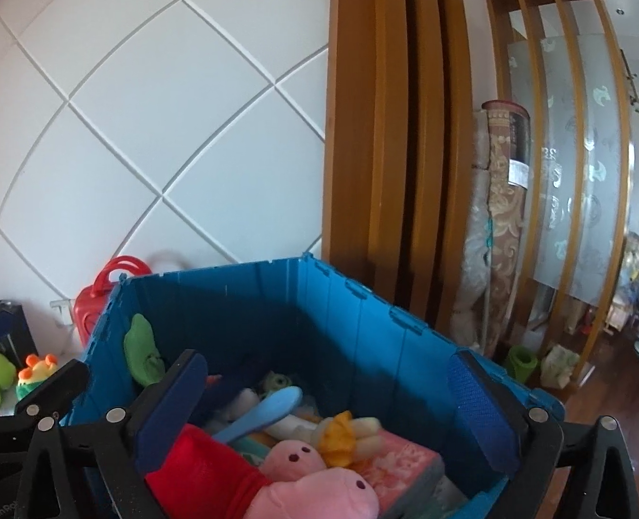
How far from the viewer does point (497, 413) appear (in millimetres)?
66

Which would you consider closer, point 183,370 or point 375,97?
point 183,370

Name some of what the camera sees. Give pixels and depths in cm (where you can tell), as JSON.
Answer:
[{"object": "red dress", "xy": [208, 483], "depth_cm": 14.3}, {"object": "blue plastic crate", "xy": [285, 294], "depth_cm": 64.4}, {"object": "orange-green toy", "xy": [37, 369]}]

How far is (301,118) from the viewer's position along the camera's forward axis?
757mm

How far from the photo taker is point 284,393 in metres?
0.274

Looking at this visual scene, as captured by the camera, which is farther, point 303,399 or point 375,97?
point 375,97

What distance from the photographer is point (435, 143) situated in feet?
2.499

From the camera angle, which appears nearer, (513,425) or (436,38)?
(513,425)

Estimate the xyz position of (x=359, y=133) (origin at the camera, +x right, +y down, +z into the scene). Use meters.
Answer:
(0.102, -0.332, 0.712)

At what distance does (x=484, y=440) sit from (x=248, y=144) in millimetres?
788

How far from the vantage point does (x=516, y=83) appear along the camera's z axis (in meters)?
0.981

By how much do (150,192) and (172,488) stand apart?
2.315 feet

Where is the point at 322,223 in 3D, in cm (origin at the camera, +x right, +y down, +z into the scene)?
(0.8, -9.7, 79.2)

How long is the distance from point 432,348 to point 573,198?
1126 millimetres

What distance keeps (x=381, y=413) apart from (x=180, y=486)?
32.9 cm

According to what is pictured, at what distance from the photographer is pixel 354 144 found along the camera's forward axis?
0.715 m

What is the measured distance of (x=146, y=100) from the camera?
1.895ft

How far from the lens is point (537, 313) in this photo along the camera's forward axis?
1.152 m
